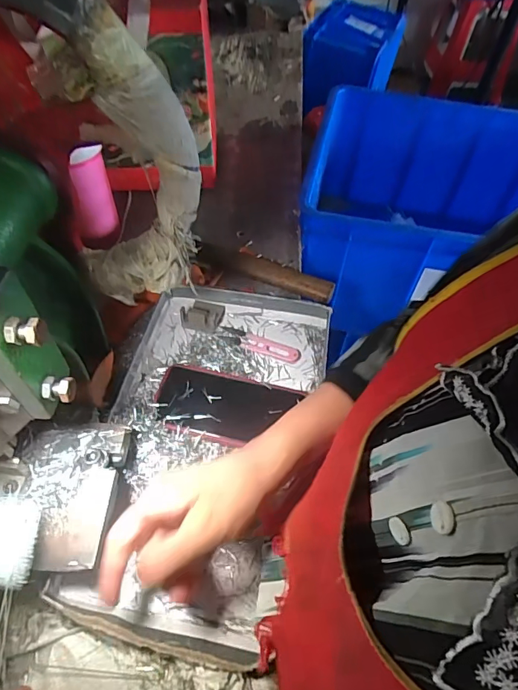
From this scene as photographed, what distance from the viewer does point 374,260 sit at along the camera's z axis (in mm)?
652

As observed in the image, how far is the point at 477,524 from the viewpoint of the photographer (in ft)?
0.547

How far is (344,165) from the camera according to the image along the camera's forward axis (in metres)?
0.954

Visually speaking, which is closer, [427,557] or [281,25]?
[427,557]

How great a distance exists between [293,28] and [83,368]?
3.569ft

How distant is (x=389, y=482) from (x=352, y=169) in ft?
2.938

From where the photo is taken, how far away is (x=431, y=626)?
0.561ft

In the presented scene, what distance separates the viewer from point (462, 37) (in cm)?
207.0

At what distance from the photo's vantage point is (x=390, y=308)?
0.717 metres

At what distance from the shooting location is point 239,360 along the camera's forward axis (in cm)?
51.4

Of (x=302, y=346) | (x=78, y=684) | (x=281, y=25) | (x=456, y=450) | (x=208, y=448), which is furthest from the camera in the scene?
(x=281, y=25)

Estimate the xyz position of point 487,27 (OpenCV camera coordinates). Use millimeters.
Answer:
(1058, -1472, 2053)

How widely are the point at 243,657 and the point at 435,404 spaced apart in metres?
0.262

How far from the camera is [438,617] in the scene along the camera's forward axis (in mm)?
170

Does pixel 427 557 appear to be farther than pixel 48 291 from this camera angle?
No

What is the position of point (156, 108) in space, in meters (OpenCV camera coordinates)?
(-0.070, -0.162, 0.303)

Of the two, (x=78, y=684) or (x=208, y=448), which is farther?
(x=208, y=448)

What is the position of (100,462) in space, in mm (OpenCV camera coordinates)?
(-132, 98, 368)

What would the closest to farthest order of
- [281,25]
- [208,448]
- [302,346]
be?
[208,448], [302,346], [281,25]

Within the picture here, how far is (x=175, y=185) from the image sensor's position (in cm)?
34.3

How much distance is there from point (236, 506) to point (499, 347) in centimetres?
18.2

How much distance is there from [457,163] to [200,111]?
0.530m

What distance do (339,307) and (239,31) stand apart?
2.602 ft
